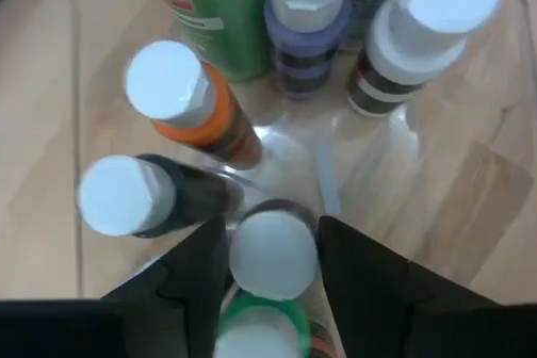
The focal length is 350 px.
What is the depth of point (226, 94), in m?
0.14
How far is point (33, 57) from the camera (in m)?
0.24
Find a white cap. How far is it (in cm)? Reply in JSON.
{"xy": [128, 191], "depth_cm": 11.2}
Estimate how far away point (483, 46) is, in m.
0.20
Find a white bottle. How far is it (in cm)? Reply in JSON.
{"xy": [444, 4], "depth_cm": 10.3}
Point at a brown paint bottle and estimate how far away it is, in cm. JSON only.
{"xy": [179, 95], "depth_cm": 11.3}
